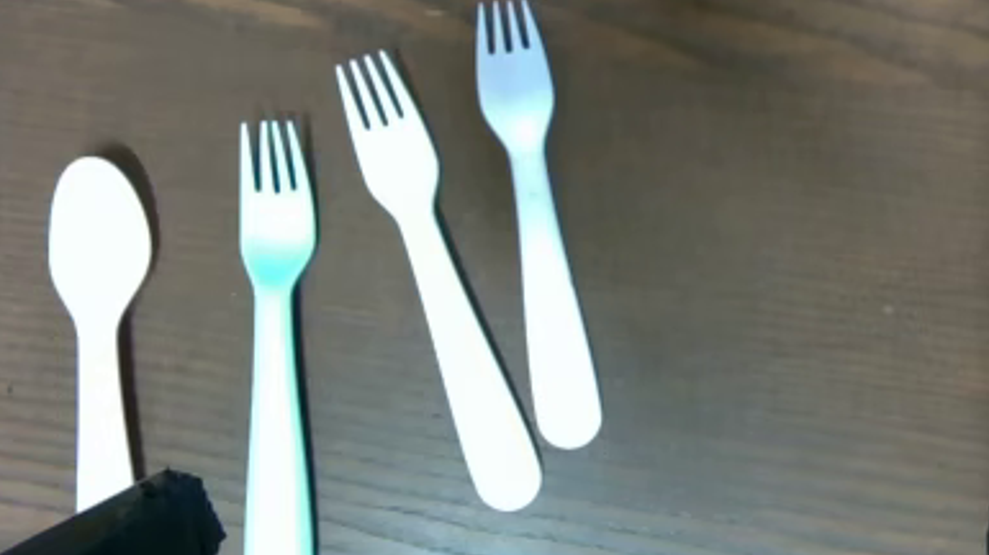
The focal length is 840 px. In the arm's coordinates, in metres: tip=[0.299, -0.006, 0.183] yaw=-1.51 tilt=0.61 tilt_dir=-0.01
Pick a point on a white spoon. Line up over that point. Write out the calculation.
White spoon: pixel (101, 224)
Spot straight below the gripper: (565, 407)
Error right in the picture ≈ -0.160 m
Error up in the picture ≈ 0.060 m
Picture right, in the arm's axes = (cos(yaw), sin(yaw)) = (cos(-1.51), sin(-1.51)) = (0.061, -0.998)
Picture up, in the arm's axes = (-sin(yaw), cos(yaw)) = (0.998, 0.061)
Move = error right × picture right + error up × picture up = -0.160 × (0.061, -0.998) + 0.060 × (0.998, 0.061) = (0.050, 0.163) m
Goal = tip + move = (0.299, -0.006) + (0.050, 0.163) = (0.349, 0.157) m
Length of the move = √(0.050² + 0.163²) = 0.170 m
Lined up before moving (within 0.02 m)? 0.170 ≥ 0.02, so no
